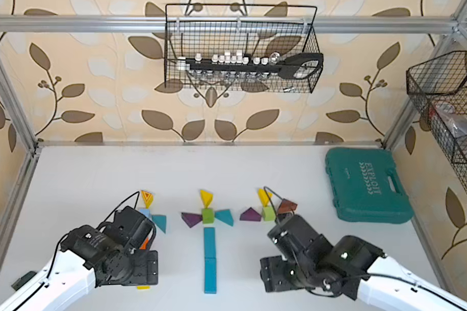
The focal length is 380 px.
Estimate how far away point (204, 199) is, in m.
1.074
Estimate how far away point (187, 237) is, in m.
1.028
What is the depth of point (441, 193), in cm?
101.8
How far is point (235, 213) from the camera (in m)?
1.048
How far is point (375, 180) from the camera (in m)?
1.066
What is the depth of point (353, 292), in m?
0.533
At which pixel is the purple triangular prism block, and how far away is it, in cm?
(191, 219), 103.4 cm
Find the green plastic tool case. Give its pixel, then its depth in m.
(366, 186), 1.057 m
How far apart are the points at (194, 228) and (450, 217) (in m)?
0.682
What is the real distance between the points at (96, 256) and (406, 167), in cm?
105.7
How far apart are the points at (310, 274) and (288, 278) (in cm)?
11.2
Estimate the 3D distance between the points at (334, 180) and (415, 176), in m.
0.291
